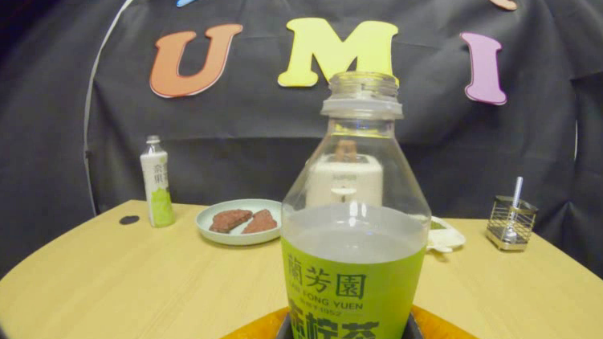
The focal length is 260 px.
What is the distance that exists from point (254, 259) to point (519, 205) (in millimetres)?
499

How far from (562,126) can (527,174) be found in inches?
11.64

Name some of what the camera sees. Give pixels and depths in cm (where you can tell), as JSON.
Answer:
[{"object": "small wire holder", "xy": [511, 222]}, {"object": "plate", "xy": [237, 229]}, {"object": "bench", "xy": [135, 292]}, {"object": "small white-and-green bottle", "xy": [157, 183], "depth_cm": 46.7}]

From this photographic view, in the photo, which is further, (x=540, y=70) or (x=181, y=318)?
(x=540, y=70)

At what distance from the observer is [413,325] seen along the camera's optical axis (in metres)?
0.09

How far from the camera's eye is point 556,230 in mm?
599

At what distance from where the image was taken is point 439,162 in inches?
26.24

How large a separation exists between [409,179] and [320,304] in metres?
0.07

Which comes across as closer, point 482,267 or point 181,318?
point 181,318

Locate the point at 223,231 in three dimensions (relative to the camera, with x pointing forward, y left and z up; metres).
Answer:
(0.454, 0.149, -0.125)

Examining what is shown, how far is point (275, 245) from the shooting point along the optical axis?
0.42 meters

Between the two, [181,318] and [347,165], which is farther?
[181,318]

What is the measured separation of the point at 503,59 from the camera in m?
0.59

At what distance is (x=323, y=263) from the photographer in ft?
0.28

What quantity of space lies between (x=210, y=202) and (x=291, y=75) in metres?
0.47

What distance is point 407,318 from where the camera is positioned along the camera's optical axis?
0.10 meters

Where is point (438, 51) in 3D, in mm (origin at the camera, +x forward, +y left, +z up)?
(643, -392, 445)

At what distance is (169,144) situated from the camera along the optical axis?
709 mm
